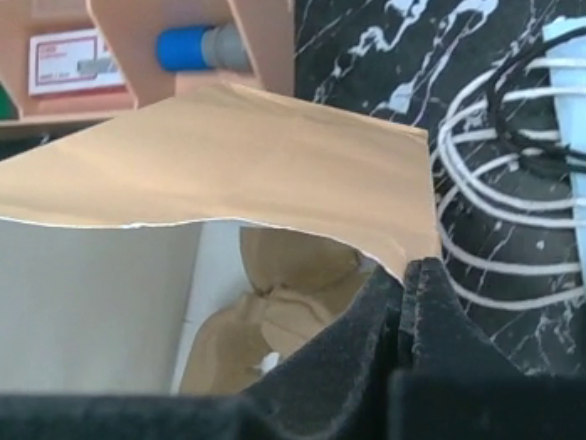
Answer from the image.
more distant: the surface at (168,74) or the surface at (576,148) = the surface at (168,74)
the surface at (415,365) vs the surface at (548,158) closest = the surface at (415,365)
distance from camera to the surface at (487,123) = 41.5 cm
